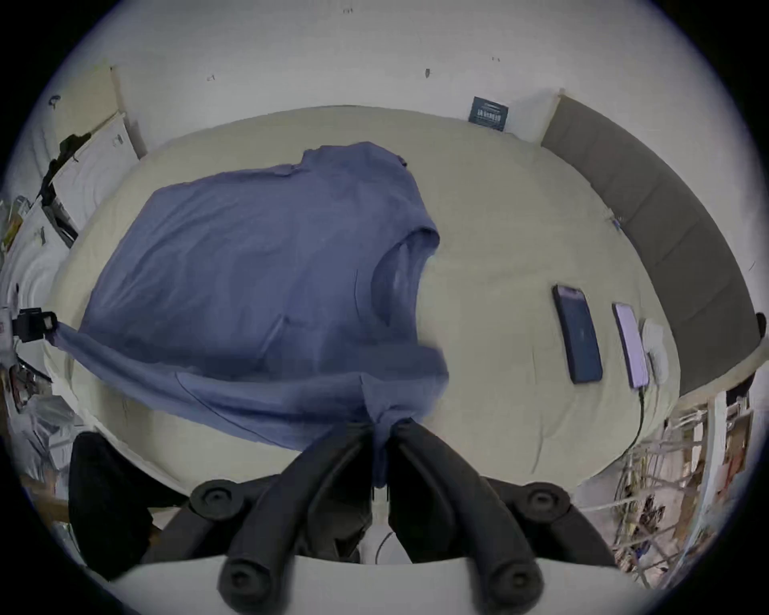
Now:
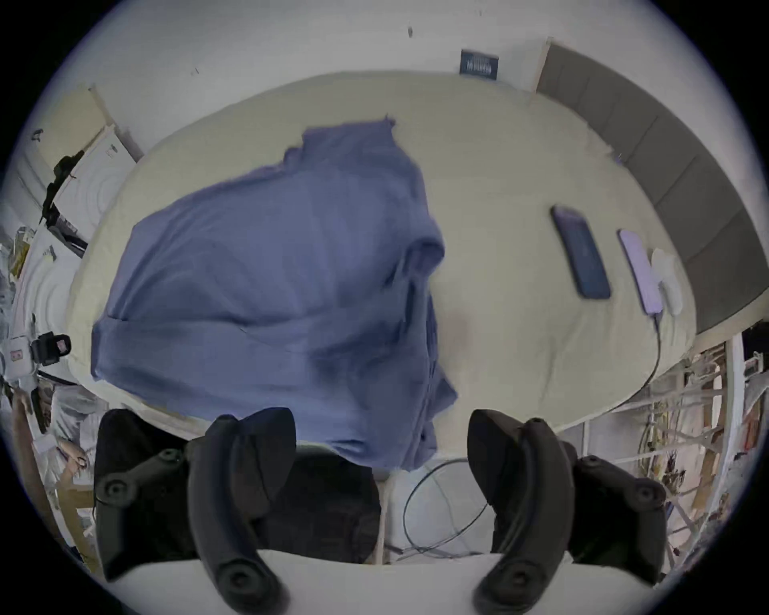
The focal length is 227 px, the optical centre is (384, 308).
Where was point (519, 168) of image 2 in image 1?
[525, 238]
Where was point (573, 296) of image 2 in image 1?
[567, 381]
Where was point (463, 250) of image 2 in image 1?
[466, 338]
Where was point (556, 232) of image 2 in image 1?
[556, 312]
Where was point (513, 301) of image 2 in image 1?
[510, 392]
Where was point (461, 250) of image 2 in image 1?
[464, 338]
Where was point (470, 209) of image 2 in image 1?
[476, 290]
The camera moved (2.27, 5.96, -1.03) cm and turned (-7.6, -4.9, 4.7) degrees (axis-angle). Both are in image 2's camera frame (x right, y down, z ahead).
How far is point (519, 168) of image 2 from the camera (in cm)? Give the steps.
In image 1: (525, 238)
Lens distortion: too large to triangulate
Depth: about 29.5 cm
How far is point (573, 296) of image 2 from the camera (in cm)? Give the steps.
In image 1: (567, 381)
Lens distortion: too large to triangulate
Depth: about 22.4 cm
